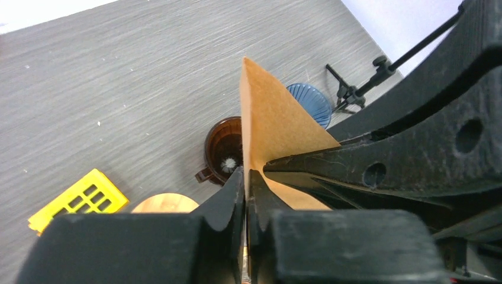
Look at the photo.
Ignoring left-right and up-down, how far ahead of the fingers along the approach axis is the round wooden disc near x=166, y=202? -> 9.1 cm along the approach axis.
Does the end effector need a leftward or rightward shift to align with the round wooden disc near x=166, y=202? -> For the round wooden disc near x=166, y=202, it's left.
